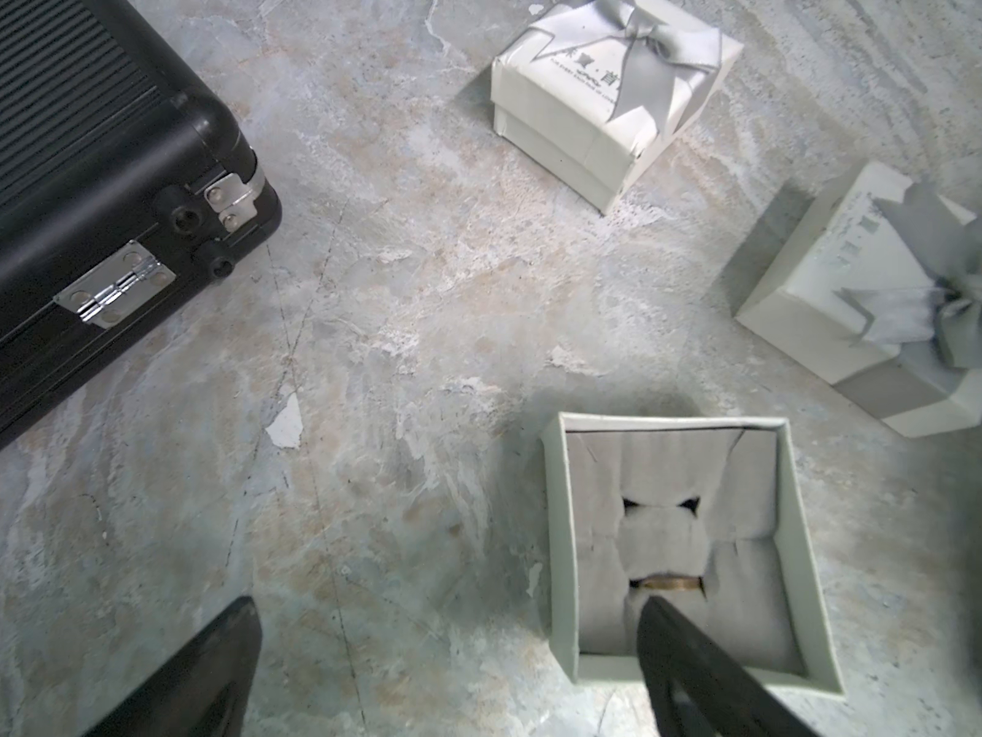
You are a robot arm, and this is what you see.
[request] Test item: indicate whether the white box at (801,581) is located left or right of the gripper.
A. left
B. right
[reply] B
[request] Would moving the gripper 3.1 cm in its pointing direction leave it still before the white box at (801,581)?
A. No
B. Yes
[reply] A
